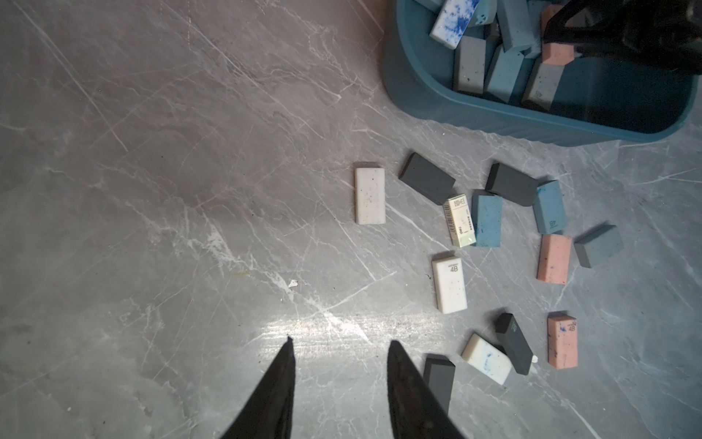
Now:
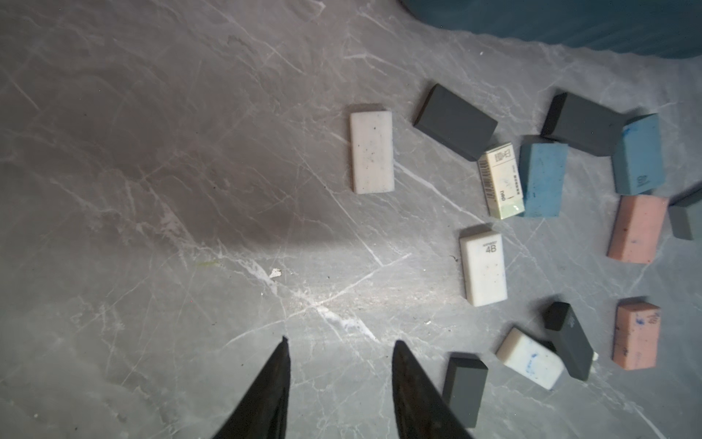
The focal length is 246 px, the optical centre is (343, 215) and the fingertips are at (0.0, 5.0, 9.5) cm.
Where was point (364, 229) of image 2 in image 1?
[362, 251]
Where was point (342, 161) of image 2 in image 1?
[348, 200]
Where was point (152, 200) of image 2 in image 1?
[203, 222]
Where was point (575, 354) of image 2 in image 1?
[518, 353]
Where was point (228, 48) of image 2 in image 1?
[273, 118]
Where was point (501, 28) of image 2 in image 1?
[456, 121]
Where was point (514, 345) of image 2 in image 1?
[474, 347]
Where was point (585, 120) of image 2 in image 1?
[513, 181]
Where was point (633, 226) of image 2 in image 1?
[550, 256]
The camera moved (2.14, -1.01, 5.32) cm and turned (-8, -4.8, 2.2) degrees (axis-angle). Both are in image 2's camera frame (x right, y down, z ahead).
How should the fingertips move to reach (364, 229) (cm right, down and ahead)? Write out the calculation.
Same point in image 1: (362, 251)
Lens distortion: small
Without the rotation = (362, 251) rotated by (8, 4.8, -2.2) degrees = (383, 215)
Disparity in x = 383 - 364 = 19 px
Pixels from centre = 383 - 343 = 40 px
Depth = (focal length * move right - pixels from centre * move ahead) / disparity = (246 * 2.14 - 40 * 5.32) / 19 = (526.44 - 212.8) / 19 = 313.64 / 19 = 16.5 cm
Right of the camera = (x - centre x) * depth / focal length = (364 - 343) * 16.5 / 246 = 1.4 cm
Down from the camera = (y - centre y) * depth / focal length = (229 - 215) * 16.5 / 246 = 0.9 cm
Offset = (right, down, depth) - fingertips = (1.4, 0.9, 16.5) - (0.0, 5.0, 9.5) = (1.4, -4.1, 7.0) cm
Would the fingertips close on that exact spot? no
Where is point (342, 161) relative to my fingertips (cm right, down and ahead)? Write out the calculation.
Same point in image 1: (348, 200)
Lens distortion: small
Without the rotation = (348, 200) rotated by (8, 4.8, -2.2) degrees = (368, 164)
Disparity in x = 368 - 342 = 26 px
Pixels from centre = 368 - 343 = 25 px
Depth = (focal length * move right - pixels from centre * move ahead) / disparity = (246 * 2.14 - 25 * 5.32) / 26 = (526.44 - 133) / 26 = 393.44 / 26 = 15.1 cm
Right of the camera ~ -0.1 cm
Down from the camera ~ -3.1 cm
Offset = (right, down, depth) - fingertips = (-0.1, -3.1, 15.1) - (0.0, 5.0, 9.5) = (-0.1, -8.1, 5.6) cm
Would the fingertips close on that exact spot? no
